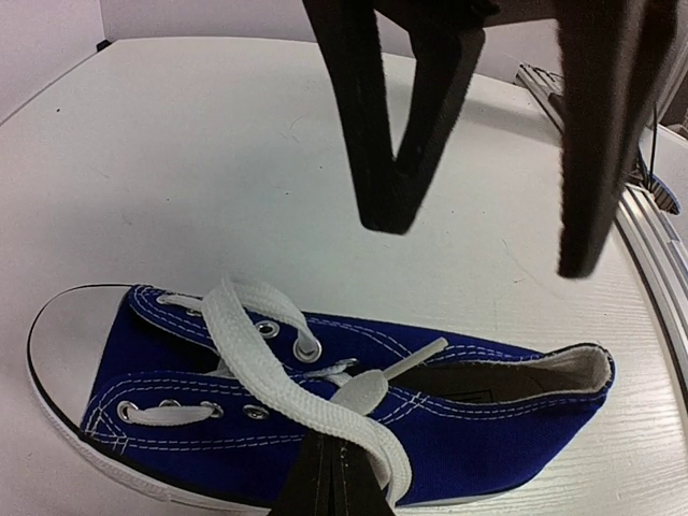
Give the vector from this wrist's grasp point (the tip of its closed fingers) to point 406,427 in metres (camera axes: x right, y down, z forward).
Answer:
(0.026, 0.011, 0.026)

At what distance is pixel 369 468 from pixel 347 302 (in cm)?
13.6

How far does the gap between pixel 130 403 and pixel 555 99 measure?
23.48 inches

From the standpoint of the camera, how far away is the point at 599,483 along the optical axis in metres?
0.14

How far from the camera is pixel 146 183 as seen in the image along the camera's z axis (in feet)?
0.83

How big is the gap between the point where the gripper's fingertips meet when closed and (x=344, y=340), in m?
0.04

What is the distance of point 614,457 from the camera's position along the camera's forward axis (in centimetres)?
14.6

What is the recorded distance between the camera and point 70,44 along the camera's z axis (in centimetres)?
42.8

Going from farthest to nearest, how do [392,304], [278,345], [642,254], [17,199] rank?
[642,254]
[17,199]
[392,304]
[278,345]

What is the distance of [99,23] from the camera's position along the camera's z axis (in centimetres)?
48.1

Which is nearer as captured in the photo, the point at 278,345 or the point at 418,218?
the point at 278,345

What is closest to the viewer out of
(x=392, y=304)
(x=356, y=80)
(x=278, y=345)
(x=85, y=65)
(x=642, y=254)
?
(x=356, y=80)

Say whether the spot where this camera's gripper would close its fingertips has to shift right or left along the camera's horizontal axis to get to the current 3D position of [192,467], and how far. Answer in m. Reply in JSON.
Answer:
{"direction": "left", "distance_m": 0.052}

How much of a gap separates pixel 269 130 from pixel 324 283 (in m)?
0.17

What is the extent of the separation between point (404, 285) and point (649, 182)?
38.5 cm

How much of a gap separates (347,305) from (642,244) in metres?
0.29

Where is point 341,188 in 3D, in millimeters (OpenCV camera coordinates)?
(5, -46, 268)

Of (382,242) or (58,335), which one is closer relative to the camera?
(58,335)

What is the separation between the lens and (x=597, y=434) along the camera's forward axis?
0.16 metres

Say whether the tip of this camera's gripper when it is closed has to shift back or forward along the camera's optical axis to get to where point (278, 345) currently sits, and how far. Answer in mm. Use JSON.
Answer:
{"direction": "forward", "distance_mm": 26}

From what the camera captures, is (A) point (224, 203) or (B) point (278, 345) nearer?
(B) point (278, 345)

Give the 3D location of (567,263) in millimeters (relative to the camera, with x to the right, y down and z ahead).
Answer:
(36, 2, 49)

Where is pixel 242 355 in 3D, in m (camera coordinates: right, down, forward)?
(-0.020, 0.022, 0.075)

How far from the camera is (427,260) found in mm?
230

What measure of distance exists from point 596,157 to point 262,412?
0.12 meters

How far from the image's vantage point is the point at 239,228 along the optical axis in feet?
0.76

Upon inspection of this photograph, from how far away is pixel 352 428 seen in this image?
0.08 metres
